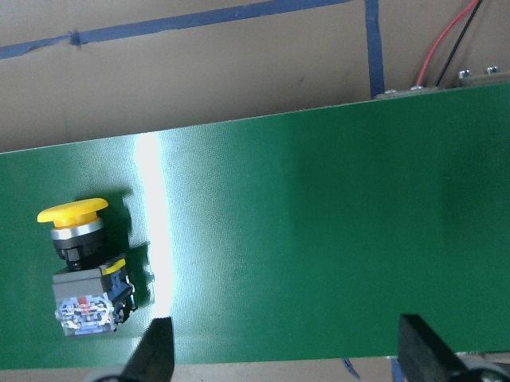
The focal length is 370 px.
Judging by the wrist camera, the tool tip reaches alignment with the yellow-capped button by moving up.
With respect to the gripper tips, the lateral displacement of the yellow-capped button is 0.118 m to the left.
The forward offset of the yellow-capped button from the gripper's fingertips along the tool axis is 0.065 m.
